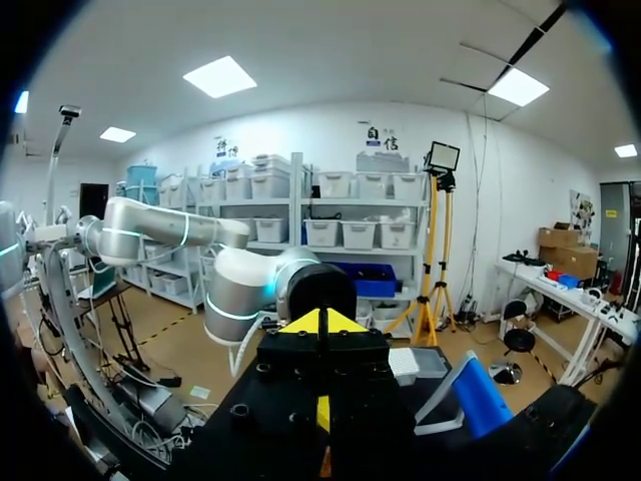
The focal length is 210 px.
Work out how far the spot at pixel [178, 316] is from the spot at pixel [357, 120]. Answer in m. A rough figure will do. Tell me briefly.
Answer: ~3.2 metres
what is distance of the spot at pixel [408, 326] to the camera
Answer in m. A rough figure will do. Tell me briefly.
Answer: Looks like 1.9 metres.
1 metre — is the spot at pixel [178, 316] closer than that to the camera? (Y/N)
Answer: N.
